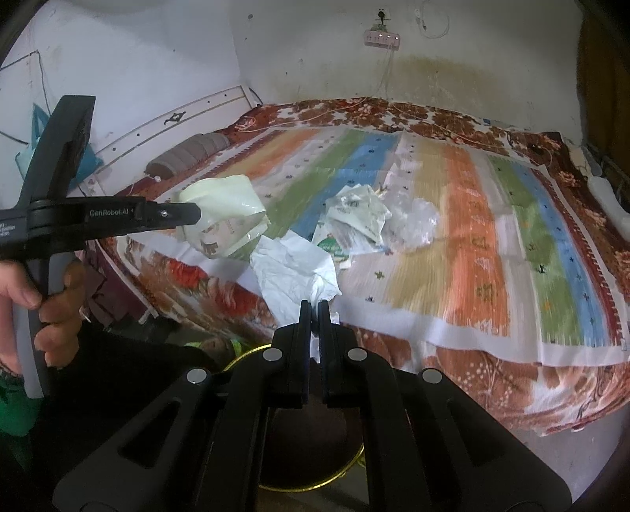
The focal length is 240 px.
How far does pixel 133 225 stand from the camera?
0.122 metres

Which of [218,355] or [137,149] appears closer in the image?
[218,355]

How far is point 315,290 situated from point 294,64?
1529 mm

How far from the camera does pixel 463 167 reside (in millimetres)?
641

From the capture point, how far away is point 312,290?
5.08 inches

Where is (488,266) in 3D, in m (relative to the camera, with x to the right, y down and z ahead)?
(0.320, 0.031, 0.355)

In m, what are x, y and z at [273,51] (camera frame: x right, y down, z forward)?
(-0.244, -1.232, 1.121)

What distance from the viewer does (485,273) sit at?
344mm

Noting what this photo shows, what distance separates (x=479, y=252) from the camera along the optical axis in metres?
0.384

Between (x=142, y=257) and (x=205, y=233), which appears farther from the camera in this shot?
(x=142, y=257)

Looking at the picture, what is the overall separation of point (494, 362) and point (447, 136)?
37.72 inches

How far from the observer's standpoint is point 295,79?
1217 mm

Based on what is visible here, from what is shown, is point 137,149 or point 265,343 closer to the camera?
point 265,343

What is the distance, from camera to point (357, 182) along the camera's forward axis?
606 mm

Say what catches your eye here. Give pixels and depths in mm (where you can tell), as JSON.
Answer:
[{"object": "crumpled white paper", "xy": [291, 276], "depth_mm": 141}, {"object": "grey bolster pillow", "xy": [189, 156], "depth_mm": 905}, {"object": "floral blanket", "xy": [453, 374]}, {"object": "striped colourful sheet", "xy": [473, 252], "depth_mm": 385}, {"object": "power strip", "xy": [382, 39]}]

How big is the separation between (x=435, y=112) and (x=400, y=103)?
19.7 cm

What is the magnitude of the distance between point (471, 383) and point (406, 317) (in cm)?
14.3

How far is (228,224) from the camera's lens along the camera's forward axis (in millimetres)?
202
